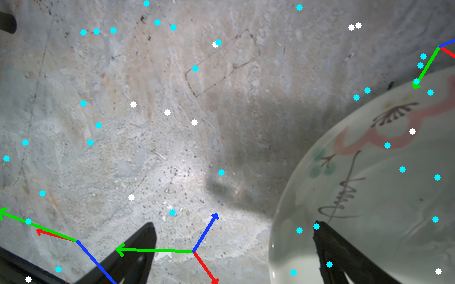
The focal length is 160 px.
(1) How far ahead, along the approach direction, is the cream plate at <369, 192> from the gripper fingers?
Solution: 11 mm
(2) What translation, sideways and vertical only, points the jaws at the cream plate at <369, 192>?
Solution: right by 84 mm and up by 17 mm
